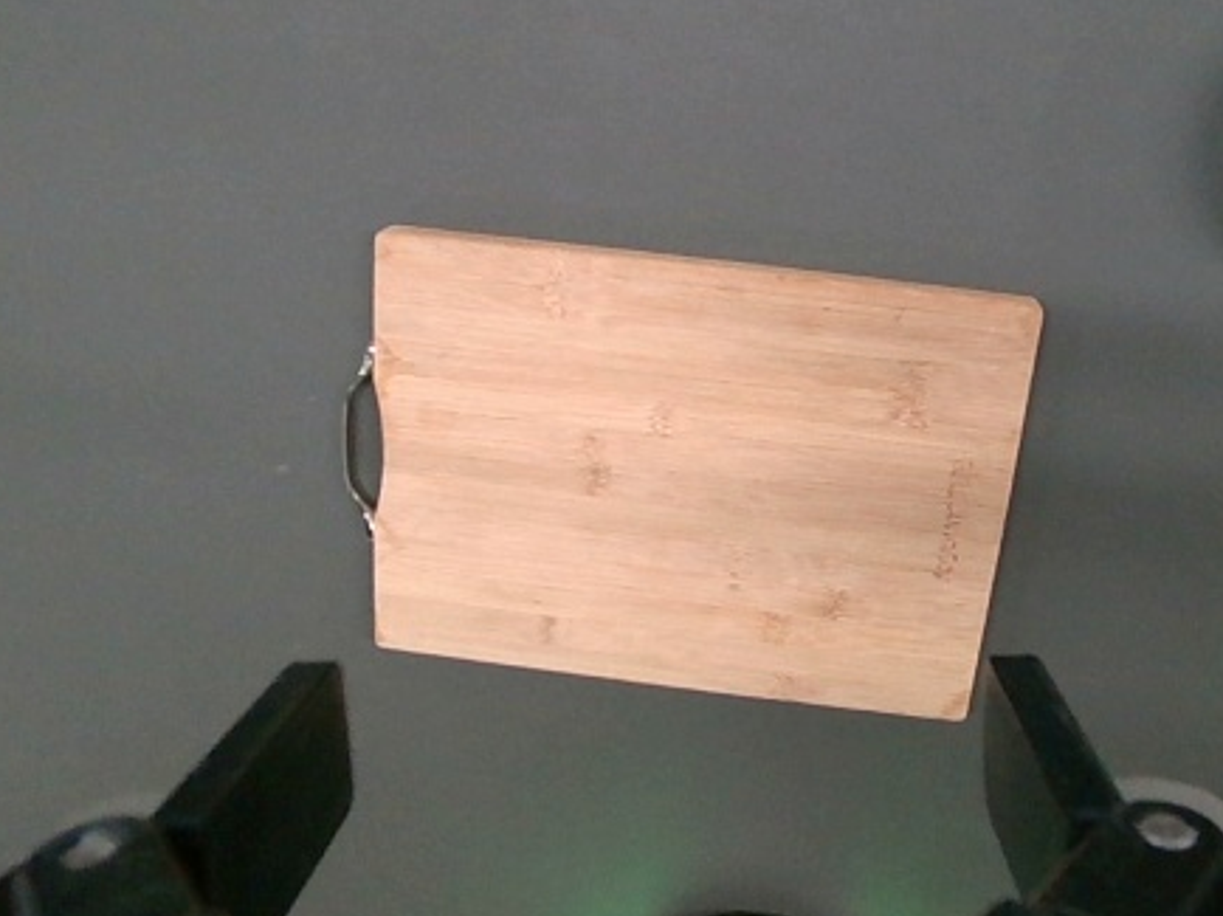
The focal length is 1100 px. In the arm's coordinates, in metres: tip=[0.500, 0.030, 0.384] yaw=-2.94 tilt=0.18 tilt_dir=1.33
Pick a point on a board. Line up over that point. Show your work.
Board: at (677, 472)
Where the gripper would land: (777, 245)
Gap right in the picture: about -0.052 m
Gap up in the picture: about -0.116 m
Picture right, in the arm's axes = (cos(yaw), sin(yaw)) = (cos(-2.94), sin(-2.94)) = (-0.980, -0.200)
Picture up, in the arm's axes = (-sin(yaw), cos(yaw)) = (0.200, -0.980)
Move = gap right * picture right + gap up * picture up = -0.052 * (-0.980, -0.200) + (-0.116) * (0.200, -0.980) = (0.028, 0.124) m
Goal = tip + move = (0.500, 0.030) + (0.028, 0.124) = (0.528, 0.154) m
Distance to move = sqrt(0.028^2 + 0.124^2) = 0.127 m
Lined up before the move (within 0.02 m)? 0.127 >= 0.02, so no
